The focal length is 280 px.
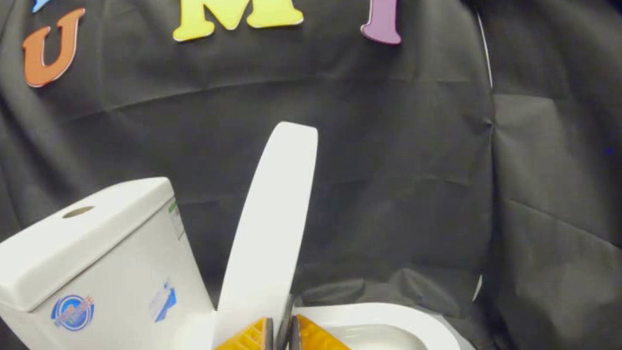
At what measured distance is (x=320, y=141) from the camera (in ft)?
2.995

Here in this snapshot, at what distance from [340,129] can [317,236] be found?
45.7cm

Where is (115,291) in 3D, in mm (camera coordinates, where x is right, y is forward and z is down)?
(-214, 227, 140)

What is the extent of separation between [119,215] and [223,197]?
66.6 cm

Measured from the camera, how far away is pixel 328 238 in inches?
41.11

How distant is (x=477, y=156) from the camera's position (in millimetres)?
882

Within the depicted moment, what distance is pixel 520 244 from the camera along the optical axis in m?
0.708

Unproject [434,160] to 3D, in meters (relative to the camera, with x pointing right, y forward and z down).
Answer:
(0.449, 0.957, -0.073)

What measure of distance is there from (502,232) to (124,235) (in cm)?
108.1

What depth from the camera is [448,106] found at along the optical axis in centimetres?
86.3

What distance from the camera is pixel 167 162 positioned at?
847mm

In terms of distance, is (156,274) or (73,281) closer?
(73,281)

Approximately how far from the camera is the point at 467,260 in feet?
3.229

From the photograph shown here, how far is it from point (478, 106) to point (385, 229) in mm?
642

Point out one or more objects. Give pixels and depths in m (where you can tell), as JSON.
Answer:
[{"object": "round flush button", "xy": [77, 211]}, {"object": "tank", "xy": [101, 284], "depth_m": 0.207}]

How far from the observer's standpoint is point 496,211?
33.95 inches

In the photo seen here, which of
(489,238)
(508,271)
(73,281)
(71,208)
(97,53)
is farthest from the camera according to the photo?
(489,238)

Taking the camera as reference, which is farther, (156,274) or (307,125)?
(307,125)
